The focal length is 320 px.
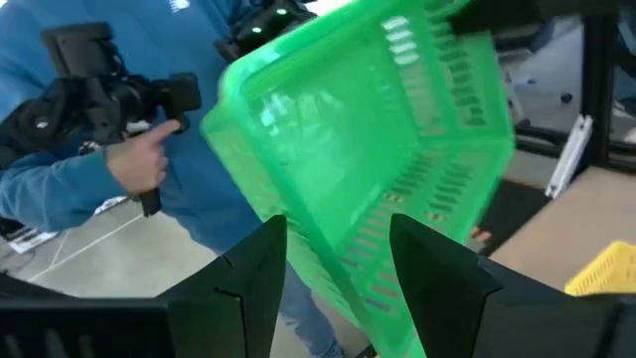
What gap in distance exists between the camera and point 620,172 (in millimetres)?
593

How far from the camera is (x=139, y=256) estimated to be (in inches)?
107.69

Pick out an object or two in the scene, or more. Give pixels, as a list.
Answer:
- green basket [378,149]

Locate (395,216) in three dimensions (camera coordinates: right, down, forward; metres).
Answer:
(0.026, 0.012, 0.106)

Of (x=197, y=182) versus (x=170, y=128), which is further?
(x=197, y=182)

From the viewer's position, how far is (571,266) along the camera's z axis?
0.48 metres

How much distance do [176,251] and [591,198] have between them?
2.65m

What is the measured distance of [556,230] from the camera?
54.6 cm

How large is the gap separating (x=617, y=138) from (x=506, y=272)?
2.494ft

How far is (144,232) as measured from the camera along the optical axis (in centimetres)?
307.2

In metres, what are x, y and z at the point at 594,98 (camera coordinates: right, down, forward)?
(0.478, -0.138, 0.546)

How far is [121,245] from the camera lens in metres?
3.03

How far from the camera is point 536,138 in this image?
2.477ft

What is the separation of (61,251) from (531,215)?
162.00 inches

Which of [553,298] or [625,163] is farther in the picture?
[625,163]

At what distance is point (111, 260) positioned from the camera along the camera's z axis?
2.85 metres

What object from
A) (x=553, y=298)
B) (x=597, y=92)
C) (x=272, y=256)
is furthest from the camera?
(x=597, y=92)

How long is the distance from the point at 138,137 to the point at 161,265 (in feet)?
7.76
